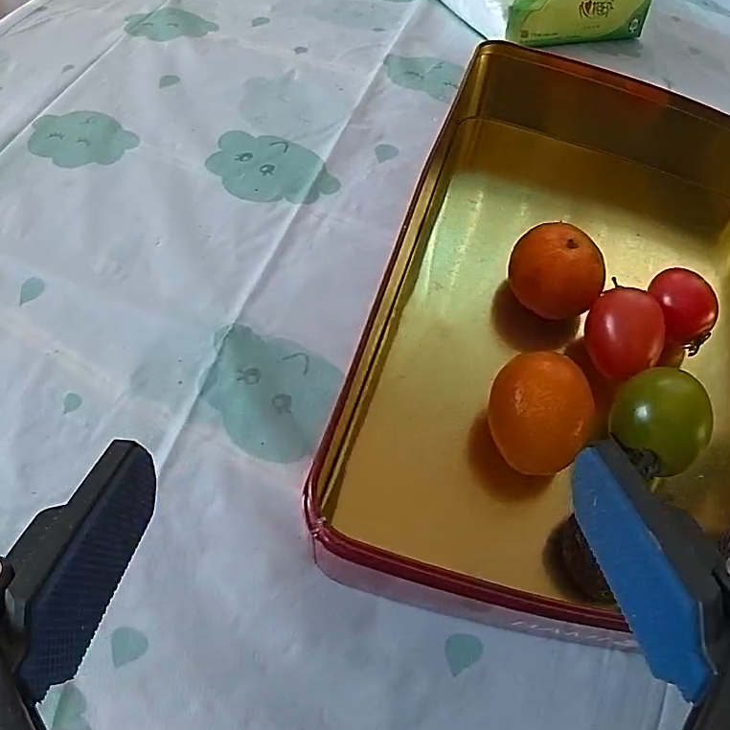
**Question:** If this picture were rotated 90 degrees counterclockwise, which of the small orange near 557,272 or the green tomato near 663,411 would be further left?
**Answer:** The small orange

**Question:** Within the frame, could more equal-width items be lined up side by side to the right of the small orange near 557,272 than to its left?
**Answer:** No

**Question:** Suppose the image is cut down the middle and the two halves trade places. Would the small orange near 557,272 then sit in the right-hand half?
**Answer:** No

